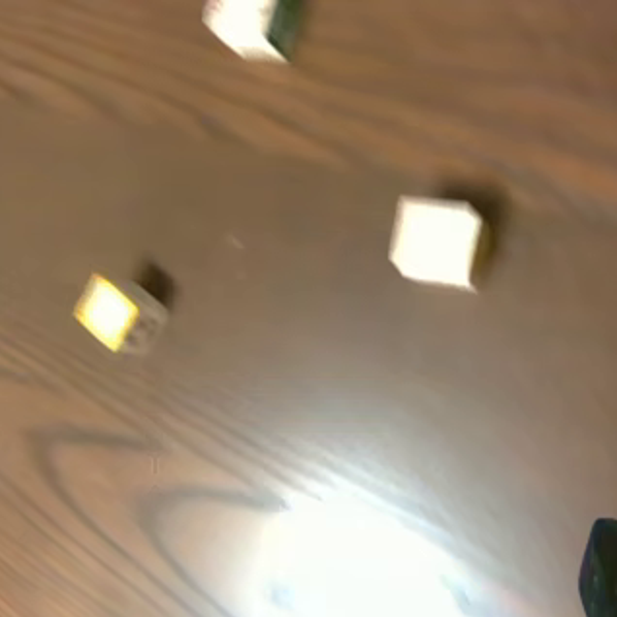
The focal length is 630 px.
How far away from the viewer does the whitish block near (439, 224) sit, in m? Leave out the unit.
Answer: 0.271
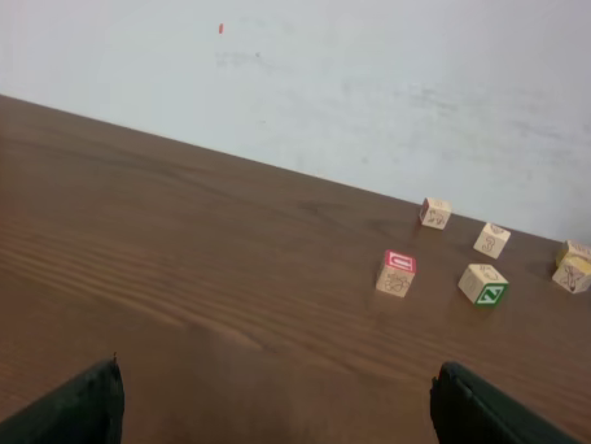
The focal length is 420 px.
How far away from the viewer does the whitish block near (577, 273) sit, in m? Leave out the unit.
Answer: 0.478
